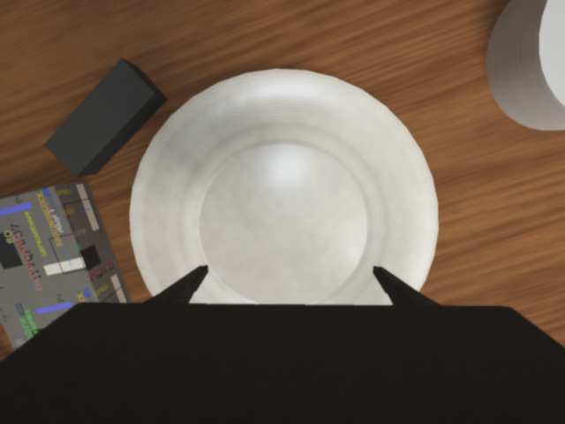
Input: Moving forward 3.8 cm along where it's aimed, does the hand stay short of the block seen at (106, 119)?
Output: Yes.
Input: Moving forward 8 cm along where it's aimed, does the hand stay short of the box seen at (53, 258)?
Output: No.
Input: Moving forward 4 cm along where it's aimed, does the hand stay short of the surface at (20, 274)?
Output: Yes.
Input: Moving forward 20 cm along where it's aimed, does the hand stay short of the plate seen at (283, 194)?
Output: No.
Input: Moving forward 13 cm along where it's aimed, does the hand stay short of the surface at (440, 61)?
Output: No.
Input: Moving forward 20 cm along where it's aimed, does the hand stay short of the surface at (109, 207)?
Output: No.
